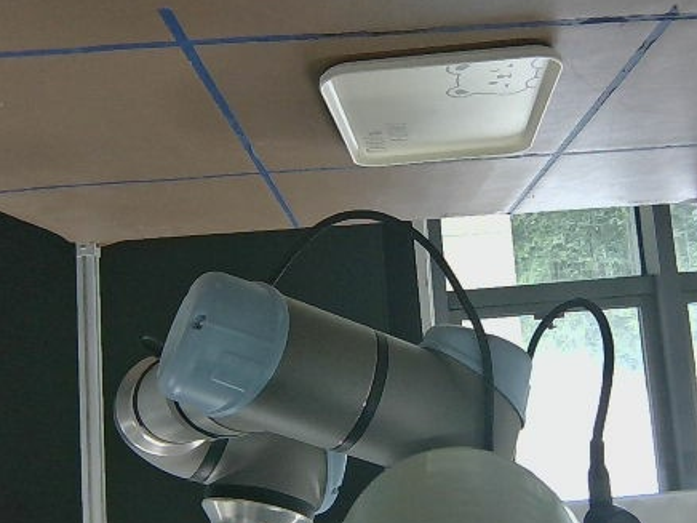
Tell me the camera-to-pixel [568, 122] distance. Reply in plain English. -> Pixel [568, 122] sits 862 mm from the camera.
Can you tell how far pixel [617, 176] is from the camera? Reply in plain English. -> Seen from the camera, pixel [617, 176] lies at a depth of 1156 mm.
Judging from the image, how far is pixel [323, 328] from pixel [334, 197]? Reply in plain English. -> The estimated distance from pixel [334, 197] to pixel [323, 328] is 760 mm.
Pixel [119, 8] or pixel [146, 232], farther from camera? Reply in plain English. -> When pixel [119, 8] and pixel [146, 232] are compared by camera distance, the farther is pixel [146, 232].
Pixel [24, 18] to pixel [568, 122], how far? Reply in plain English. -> A straight line from pixel [24, 18] to pixel [568, 122] would be 578 mm long.
